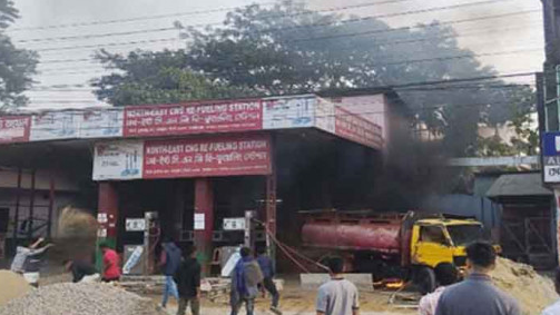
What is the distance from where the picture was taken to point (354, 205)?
1026 inches

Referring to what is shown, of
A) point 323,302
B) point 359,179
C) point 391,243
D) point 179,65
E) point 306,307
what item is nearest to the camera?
point 323,302

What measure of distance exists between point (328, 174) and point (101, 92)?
62.6 ft

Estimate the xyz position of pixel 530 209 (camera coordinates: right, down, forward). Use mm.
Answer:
(11586, 2418, 25755)

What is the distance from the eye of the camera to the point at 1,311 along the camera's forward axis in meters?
10.2

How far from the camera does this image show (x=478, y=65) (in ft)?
131

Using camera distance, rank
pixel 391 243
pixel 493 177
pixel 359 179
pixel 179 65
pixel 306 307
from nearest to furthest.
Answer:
pixel 306 307
pixel 391 243
pixel 359 179
pixel 493 177
pixel 179 65

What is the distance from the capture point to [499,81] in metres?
35.3

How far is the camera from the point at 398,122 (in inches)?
1055

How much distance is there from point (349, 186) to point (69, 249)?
13.8 m

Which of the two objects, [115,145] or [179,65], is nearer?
[115,145]

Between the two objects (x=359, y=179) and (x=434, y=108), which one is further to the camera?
(x=434, y=108)

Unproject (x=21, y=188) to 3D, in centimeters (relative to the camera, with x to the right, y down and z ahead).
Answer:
(-1289, 155, 2857)

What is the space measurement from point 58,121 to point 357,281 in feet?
39.6

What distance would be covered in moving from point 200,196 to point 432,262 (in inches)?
316

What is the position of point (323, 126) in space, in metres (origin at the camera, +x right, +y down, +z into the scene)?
(1.41, -1.01, 18.23)

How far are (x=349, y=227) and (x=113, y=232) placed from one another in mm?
8506

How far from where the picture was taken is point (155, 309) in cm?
1062

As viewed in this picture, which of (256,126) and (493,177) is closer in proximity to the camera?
(256,126)

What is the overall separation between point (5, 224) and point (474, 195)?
24309 mm

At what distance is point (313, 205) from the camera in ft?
84.9

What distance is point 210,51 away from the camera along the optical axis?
36.7 meters

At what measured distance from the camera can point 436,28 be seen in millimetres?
40714
